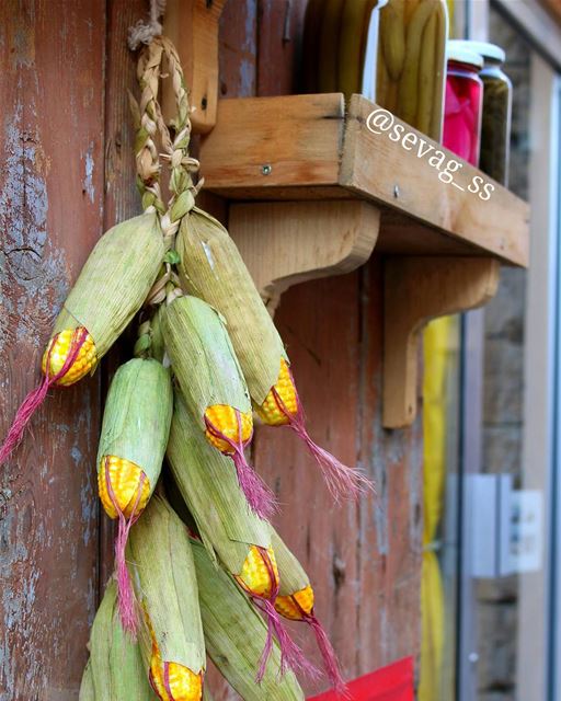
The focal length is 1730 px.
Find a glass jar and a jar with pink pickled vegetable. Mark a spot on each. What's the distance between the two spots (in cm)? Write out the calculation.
Glass jar: pixel (494, 112), depth ≈ 201.9 cm
Jar with pink pickled vegetable: pixel (462, 102), depth ≈ 192.2 cm
Gap in the image plane ≈ 4.7 cm
Depth gap = 201.9 − 192.2 = 9.7 cm
Total distance = √(gap in the image plane² + depth gap²) = √(4.7² + 9.7²) = 10.8 cm
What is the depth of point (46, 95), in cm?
155.1
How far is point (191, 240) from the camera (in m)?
1.55
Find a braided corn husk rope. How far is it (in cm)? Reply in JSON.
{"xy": [165, 152], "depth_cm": 166.4}
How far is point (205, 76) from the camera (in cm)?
167.0
